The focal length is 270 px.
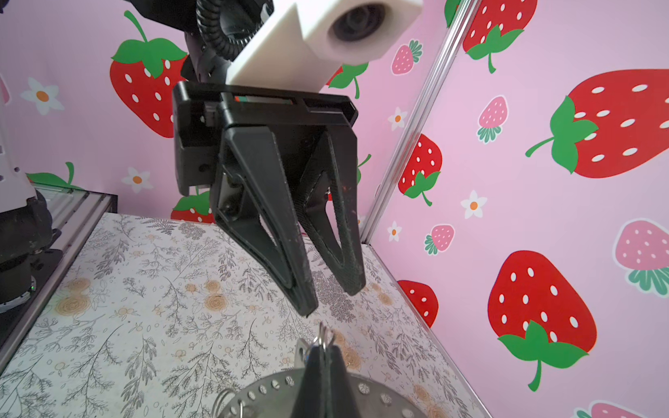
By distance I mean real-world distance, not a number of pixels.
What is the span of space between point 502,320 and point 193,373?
564mm

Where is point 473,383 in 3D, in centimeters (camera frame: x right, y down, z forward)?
(29.0, 34.2, 57.9)

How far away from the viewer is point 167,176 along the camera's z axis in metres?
0.66

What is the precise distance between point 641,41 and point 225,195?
0.66m

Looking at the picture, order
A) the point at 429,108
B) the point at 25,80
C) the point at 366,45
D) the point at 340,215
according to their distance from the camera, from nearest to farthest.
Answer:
the point at 366,45, the point at 340,215, the point at 25,80, the point at 429,108

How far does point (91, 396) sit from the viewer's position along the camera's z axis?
317 millimetres

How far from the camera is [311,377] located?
77 millimetres

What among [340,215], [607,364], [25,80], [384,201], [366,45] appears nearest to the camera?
[366,45]

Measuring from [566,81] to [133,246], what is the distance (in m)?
0.89

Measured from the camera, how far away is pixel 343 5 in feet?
0.25

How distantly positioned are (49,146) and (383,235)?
2.830 ft

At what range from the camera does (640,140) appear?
424mm

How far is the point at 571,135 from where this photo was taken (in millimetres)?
500

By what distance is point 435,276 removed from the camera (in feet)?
2.32

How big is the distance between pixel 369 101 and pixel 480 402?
0.70 metres

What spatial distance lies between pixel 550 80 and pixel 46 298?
932 millimetres

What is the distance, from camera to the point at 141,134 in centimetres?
59.9

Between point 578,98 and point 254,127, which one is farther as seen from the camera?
point 578,98

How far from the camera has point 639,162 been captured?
16.59 inches

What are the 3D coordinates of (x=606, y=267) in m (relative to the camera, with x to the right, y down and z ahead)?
(0.423, 0.085, 0.436)

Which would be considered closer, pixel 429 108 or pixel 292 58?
pixel 292 58

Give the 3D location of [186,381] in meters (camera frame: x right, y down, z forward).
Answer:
(-0.205, 0.223, 0.370)

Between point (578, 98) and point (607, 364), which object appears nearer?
point (607, 364)
